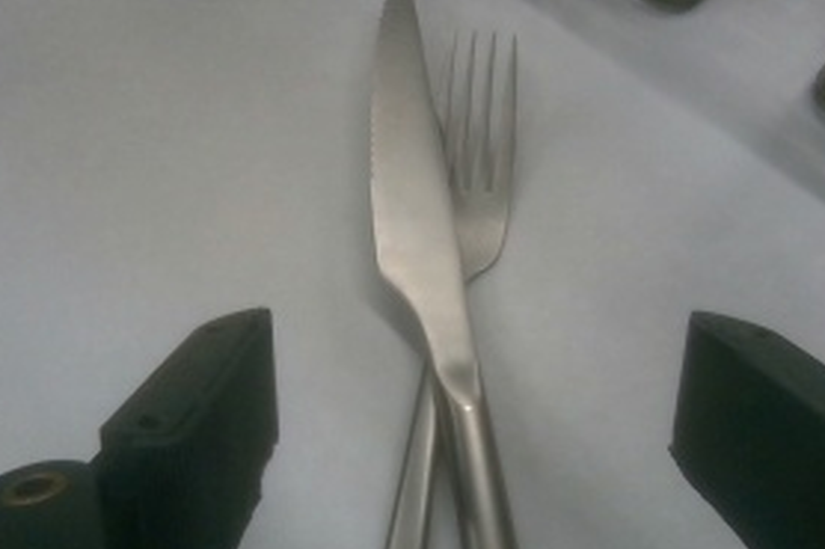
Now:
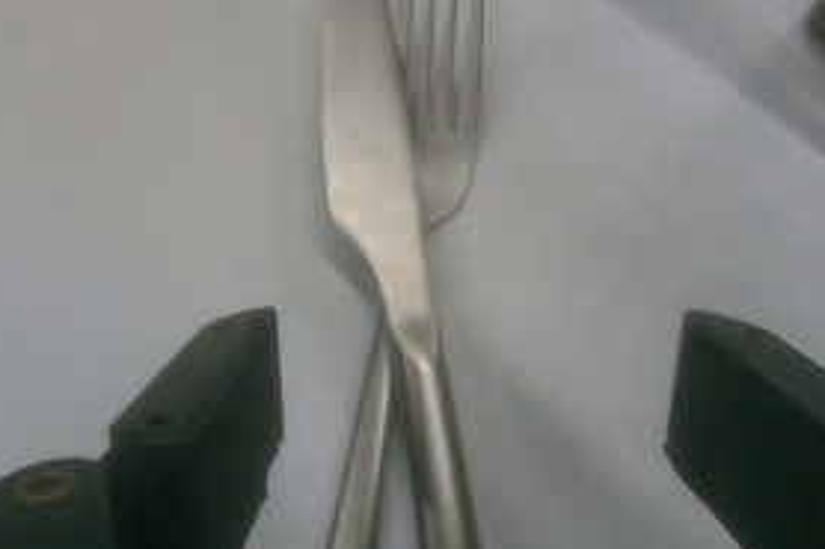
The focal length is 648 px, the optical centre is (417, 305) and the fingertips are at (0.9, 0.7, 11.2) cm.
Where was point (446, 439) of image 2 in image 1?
[488, 474]
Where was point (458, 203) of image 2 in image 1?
[495, 256]
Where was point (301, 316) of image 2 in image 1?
[348, 360]
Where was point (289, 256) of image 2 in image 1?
[337, 306]
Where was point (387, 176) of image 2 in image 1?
[430, 233]
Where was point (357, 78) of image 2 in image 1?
[402, 145]
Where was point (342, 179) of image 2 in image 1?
[390, 237]
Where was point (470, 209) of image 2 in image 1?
[506, 262]
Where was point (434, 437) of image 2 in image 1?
[477, 473]
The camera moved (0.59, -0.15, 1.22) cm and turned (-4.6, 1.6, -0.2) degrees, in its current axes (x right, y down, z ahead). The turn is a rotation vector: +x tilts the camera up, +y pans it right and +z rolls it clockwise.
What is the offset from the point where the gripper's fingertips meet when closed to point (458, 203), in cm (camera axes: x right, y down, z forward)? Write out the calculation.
Same point in image 1: (495, 256)
Lens distortion: small
With the camera's turn undone = (495, 256) rotated by (4.6, -1.6, 0.2) degrees = (478, 204)
Disparity in x = 478 − 458 = 20 px
Pixels from centre = 478 − 417 = 61 px
Depth = (focal length × move right − pixels from centre × move ahead) / disparity = (648 × 0.59 − 61 × 1.22) / 20 = (382.32 − 74.42) / 20 = 307.9 / 20 = 15.4 cm
Right of the camera = (x − centre x) × depth / focal length = (458 − 417) × 15.4 / 648 = 1.0 cm
Down from the camera = (y − centre y) × depth / focal length = (203 − 305) × 15.4 / 648 = -2.4 cm
From the fingertips = (right, down, depth) − fingertips = (1.0, -2.4, 15.4) − (0.9, 0.7, 11.2) = (0.1, -3.1, 4.2) cm
Between the fingers? no
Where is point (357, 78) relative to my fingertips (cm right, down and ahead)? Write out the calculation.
Same point in image 1: (402, 145)
Lens distortion: small
With the camera's turn undone = (402, 145) rotated by (4.6, -1.6, 0.2) degrees = (384, 88)
Disparity in x = 384 − 357 = 27 px
Pixels from centre = 384 − 417 = -33 px
Depth = (focal length × move right − pixels from centre × move ahead) / disparity = (648 × 0.59 − (-33) × 1.22) / 27 = (382.32 − (-40.26)) / 27 = 422.58 / 27 = 15.7 cm
Right of the camera = (x − centre x) × depth / focal length = (357 − 417) × 15.7 / 648 = -1.5 cm
Down from the camera = (y − centre y) × depth / focal length = (78 − 305) × 15.7 / 648 = -5.5 cm
From the fingertips = (right, down, depth) − fingertips = (-1.5, -5.5, 15.7) − (0.9, 0.7, 11.2) = (-2.4, -6.2, 4.5) cm
Between the fingers? no
